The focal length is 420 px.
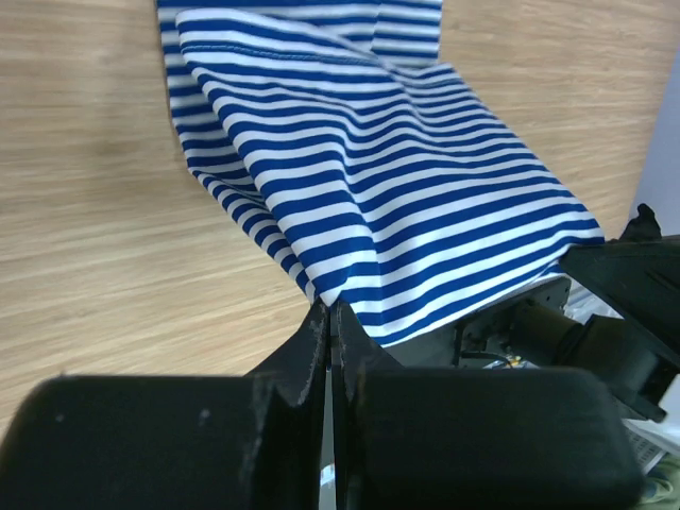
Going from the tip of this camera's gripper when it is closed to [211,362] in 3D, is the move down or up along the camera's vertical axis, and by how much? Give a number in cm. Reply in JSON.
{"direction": "down", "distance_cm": 5.1}

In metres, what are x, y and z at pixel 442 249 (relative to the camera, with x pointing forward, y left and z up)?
(0.173, -0.042, 0.003)

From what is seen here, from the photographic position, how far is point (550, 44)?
0.363m

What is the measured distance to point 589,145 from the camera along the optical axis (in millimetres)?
452

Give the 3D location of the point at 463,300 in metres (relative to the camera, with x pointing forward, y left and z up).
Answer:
(0.176, -0.052, -0.018)

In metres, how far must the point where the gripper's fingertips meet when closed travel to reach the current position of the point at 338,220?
0.033

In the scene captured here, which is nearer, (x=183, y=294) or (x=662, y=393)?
(x=183, y=294)

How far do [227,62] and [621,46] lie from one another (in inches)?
16.94

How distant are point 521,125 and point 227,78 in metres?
0.285

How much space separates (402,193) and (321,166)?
0.038 m

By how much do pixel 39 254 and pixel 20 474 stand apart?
0.691 ft

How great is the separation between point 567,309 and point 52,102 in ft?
1.855

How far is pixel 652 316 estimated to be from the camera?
0.632ft

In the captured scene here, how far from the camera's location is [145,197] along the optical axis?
21.8 centimetres

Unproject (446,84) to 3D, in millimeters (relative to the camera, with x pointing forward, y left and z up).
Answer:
(263, -67, 110)

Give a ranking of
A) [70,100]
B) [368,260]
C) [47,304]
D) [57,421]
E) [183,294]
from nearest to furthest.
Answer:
[57,421] → [368,260] → [70,100] → [47,304] → [183,294]

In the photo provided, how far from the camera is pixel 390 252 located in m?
0.167

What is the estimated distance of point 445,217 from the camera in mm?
179

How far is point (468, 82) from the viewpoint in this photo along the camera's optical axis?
0.322m

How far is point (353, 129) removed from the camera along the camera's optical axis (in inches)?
8.27

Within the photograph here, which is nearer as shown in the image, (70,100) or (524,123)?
(70,100)

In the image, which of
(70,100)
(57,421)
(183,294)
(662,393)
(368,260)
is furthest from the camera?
(662,393)

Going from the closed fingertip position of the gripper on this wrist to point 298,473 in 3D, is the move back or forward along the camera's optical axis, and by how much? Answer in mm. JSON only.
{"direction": "back", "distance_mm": 91}

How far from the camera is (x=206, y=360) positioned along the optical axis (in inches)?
10.67

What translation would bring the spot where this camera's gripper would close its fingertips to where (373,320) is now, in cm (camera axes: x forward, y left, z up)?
(0.5, -1.5, -0.5)

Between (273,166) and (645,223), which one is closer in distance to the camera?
(273,166)

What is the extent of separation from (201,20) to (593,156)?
0.445 m
